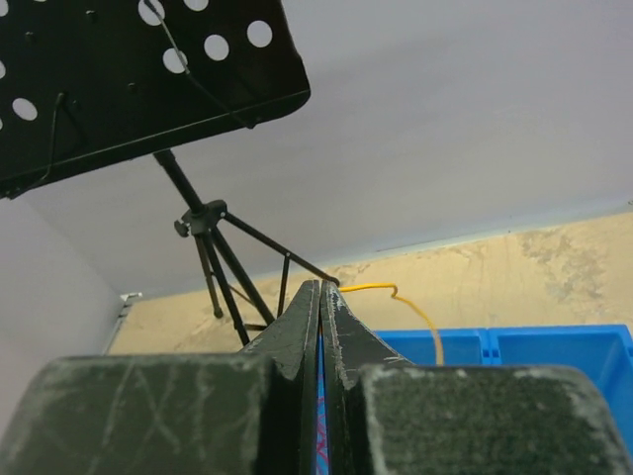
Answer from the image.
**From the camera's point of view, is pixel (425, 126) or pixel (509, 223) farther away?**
Pixel (509, 223) is more distant.

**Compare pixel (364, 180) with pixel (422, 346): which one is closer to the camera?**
Pixel (422, 346), I think.

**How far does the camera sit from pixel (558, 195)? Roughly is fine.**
Pixel (558, 195) sits about 0.72 m away.

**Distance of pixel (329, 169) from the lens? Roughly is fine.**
Its depth is about 0.71 m.

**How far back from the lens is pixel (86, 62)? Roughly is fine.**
Its depth is about 0.37 m.

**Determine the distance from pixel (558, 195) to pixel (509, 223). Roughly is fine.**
About 0.10 m.

